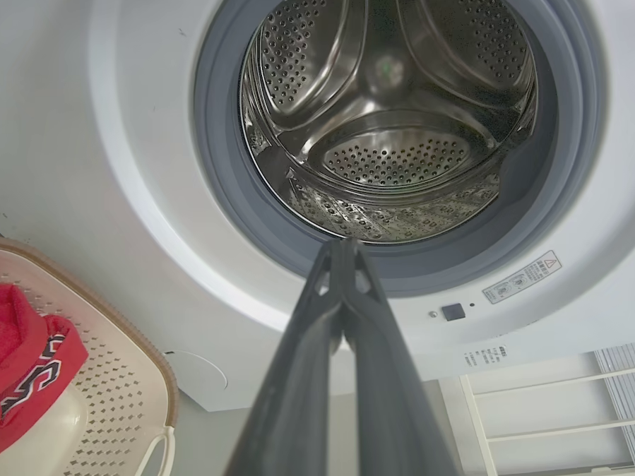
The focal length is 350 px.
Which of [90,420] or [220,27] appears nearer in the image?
[220,27]

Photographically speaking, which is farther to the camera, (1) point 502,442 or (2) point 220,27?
(1) point 502,442

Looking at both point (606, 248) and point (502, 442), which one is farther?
point (502, 442)

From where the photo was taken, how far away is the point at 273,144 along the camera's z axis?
0.705 m

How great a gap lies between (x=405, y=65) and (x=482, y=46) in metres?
0.129

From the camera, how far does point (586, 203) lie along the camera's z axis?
29.1 cm

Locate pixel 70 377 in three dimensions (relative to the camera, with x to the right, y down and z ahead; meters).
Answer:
(-0.253, 0.144, 0.378)

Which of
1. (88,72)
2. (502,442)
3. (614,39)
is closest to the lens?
(614,39)

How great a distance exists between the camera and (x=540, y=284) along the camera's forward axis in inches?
13.82

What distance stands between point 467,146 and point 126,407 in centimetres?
69.1

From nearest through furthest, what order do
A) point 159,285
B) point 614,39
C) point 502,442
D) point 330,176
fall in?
point 614,39 → point 159,285 → point 330,176 → point 502,442

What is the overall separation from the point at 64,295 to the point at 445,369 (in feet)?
1.463

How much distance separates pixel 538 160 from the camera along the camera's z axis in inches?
12.16

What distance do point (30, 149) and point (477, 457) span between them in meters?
2.700

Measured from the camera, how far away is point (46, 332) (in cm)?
36.5

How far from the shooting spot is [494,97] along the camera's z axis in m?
0.590

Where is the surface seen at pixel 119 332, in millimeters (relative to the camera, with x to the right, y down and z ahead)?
(-229, 110, 425)

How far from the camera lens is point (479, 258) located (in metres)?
0.348

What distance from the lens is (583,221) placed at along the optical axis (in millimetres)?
300

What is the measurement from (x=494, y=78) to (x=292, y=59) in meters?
0.362

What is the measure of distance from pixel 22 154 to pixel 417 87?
566mm

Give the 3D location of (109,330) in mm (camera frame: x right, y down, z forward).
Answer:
(-238, 106, 422)

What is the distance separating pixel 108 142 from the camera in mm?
338
